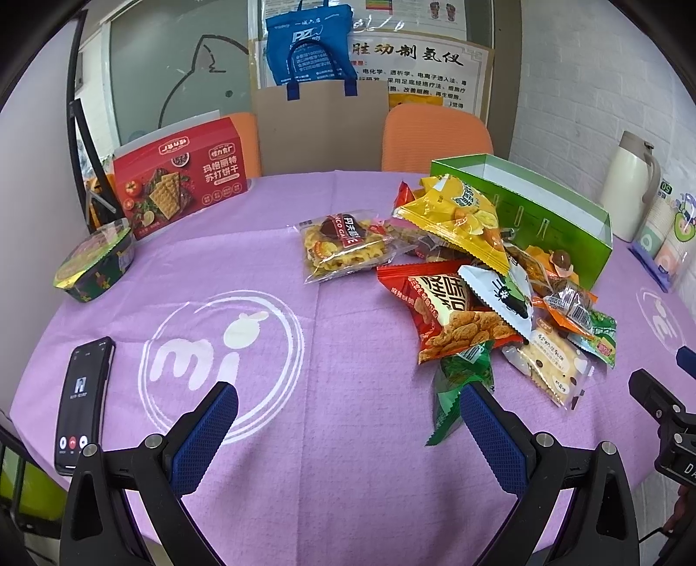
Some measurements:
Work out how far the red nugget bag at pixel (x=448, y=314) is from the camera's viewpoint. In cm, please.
16.2 centimetres or so.
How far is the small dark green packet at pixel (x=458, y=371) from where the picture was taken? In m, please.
The small dark green packet at pixel (x=458, y=371) sits about 0.146 metres away.
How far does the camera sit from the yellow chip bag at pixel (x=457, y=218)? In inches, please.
Around 7.0 inches.
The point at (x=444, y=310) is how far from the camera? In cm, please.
I'd estimate 16.3 centimetres.
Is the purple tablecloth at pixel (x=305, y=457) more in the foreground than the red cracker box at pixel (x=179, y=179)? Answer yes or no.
Yes.
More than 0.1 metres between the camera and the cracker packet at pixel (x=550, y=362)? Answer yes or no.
Yes.
